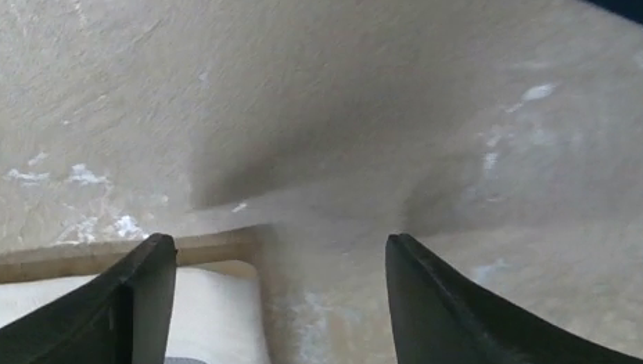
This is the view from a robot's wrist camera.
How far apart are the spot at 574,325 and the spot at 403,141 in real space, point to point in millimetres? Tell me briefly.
Looks like 72 millimetres.
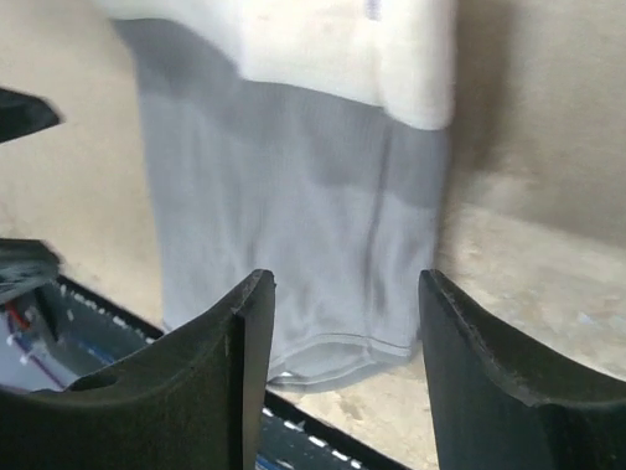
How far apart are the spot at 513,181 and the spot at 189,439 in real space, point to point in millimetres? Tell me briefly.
Looks like 118 millimetres.
